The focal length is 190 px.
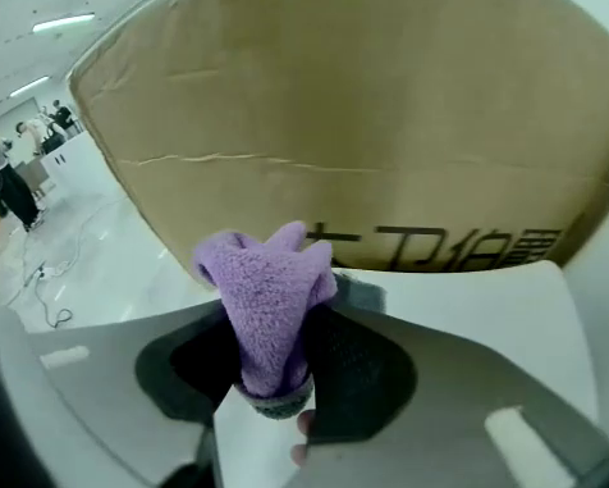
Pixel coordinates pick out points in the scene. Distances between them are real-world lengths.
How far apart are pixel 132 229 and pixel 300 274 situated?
49.49 inches

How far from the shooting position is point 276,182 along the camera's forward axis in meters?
0.15

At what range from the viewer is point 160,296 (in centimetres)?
64.2

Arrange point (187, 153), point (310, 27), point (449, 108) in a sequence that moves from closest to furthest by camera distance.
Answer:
point (310, 27) → point (449, 108) → point (187, 153)

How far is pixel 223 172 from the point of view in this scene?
146 millimetres

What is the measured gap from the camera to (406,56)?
64 millimetres

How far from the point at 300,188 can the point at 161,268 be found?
0.85 m

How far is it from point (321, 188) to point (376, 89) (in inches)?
3.16

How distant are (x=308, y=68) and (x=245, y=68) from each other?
0.123 ft

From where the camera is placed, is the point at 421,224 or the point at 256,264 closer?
the point at 256,264

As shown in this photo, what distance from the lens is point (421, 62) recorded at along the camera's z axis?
6.4cm

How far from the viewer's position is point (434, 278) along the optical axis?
0.581 ft

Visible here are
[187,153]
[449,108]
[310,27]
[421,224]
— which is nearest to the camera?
[310,27]

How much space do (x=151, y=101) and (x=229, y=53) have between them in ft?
0.27

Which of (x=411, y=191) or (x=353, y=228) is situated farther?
(x=353, y=228)

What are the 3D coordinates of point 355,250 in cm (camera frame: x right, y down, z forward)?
(5.2, 0.7, 20.1)

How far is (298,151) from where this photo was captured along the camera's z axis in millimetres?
122

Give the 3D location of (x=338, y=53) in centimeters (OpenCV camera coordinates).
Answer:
(2.1, -9.3, 6.8)

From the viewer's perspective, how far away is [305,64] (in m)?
0.07

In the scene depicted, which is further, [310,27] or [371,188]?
[371,188]

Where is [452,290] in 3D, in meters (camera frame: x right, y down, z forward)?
(0.141, 0.049, 0.168)

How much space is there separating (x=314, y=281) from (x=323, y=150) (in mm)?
84

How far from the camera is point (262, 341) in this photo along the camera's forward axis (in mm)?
81
